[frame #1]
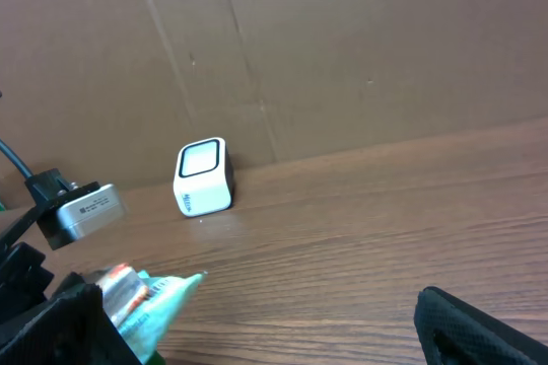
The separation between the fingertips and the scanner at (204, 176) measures 17 in.
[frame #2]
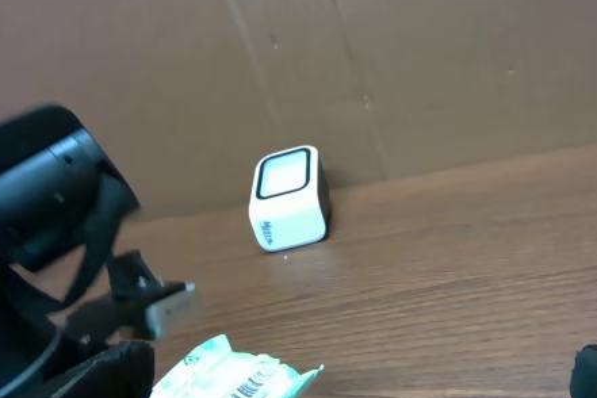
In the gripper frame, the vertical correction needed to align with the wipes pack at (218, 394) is 4 in down.
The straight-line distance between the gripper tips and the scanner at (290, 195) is 18 in.
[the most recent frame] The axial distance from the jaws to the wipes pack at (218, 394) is 3 in.
